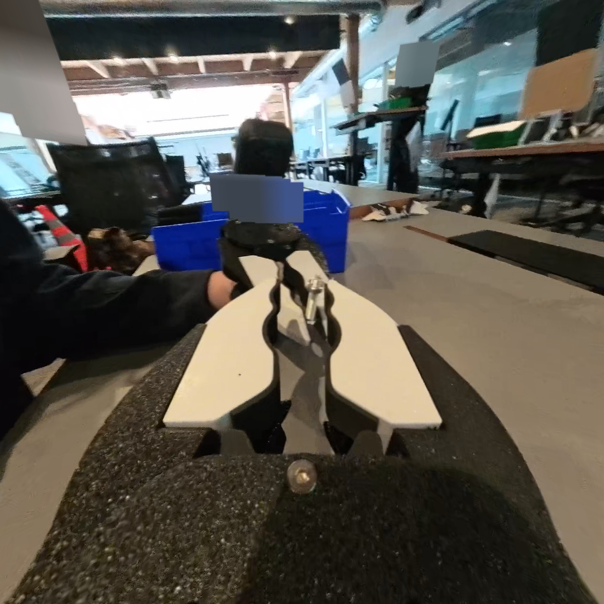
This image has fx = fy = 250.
Estimate the distance from the camera to the spot at pixel (474, 429). Answer in metres. 0.06 m.
How far is the spot at pixel (243, 142) from me, looking through this camera (metres)? 0.19 m.
what's the real distance the spot at pixel (243, 142) to the spot at pixel (158, 422)
Answer in metres. 0.19 m.
Judging from the image, how far is the spot at pixel (545, 168) from the spot at pixel (211, 452) (metres)? 2.00 m.
Which one is deeper in the image, the spot at pixel (173, 405) or the spot at pixel (209, 13)? The spot at pixel (209, 13).
Quick one: depth of the spot at pixel (158, 422) (metres)? 0.06 m.
